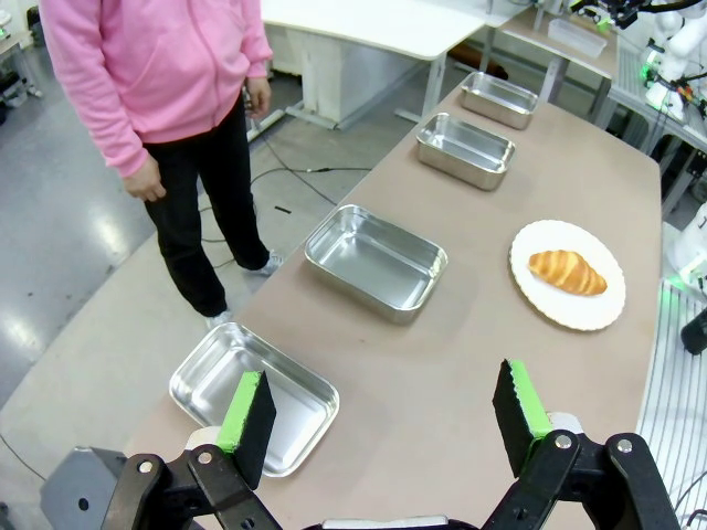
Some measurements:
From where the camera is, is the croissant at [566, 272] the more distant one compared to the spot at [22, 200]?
No.

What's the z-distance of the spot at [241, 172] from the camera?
The camera is 1.18 m from the spot at [241, 172].

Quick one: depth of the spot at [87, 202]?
Roughly 1.93 m from the viewpoint.

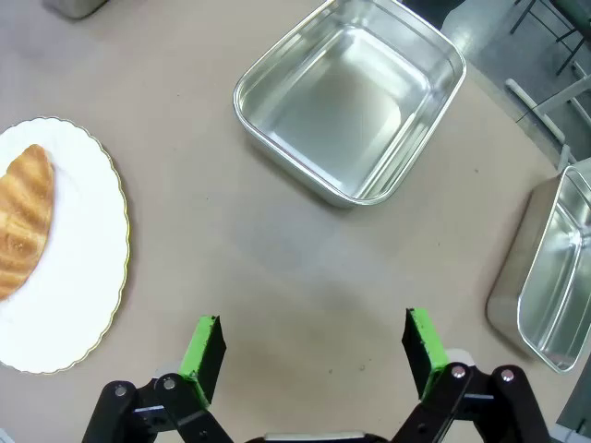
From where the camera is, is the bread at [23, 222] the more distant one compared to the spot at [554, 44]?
No.

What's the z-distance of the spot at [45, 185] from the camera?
The camera is 0.21 m from the spot at [45, 185].

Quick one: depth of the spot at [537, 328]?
Roughly 0.28 m from the viewpoint.

